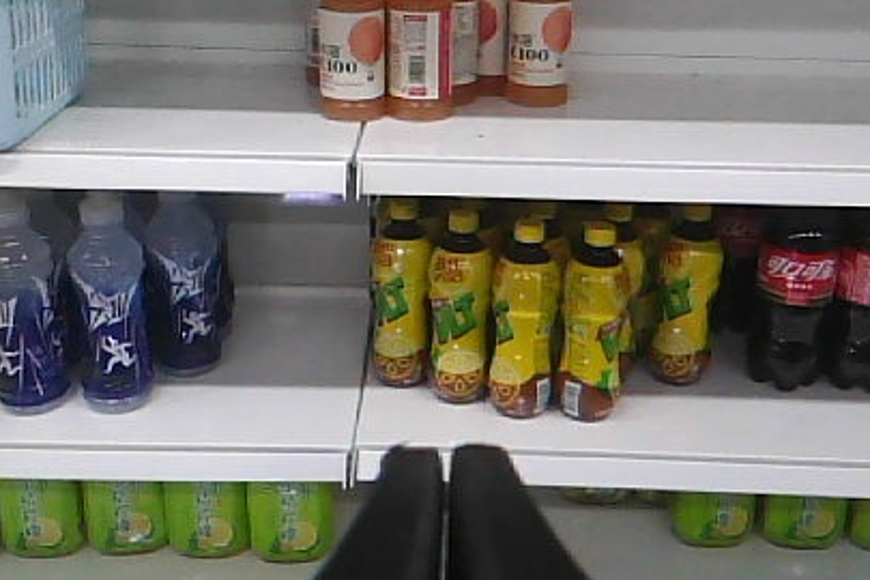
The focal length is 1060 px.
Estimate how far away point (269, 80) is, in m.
1.15
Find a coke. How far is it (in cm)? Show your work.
Pixel: (795, 276)
Edge pixels: (756, 293), (828, 302)
Apparent size = sqrt((828 - 756)**2 + (302 - 293)**2) = 73 px
Real size ~ 7.3 cm
Depth = focal length * real size / apparent size = 1060 * 7.3 / 73 = 106.0 cm
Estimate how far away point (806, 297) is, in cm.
111.0
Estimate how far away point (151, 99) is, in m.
1.07
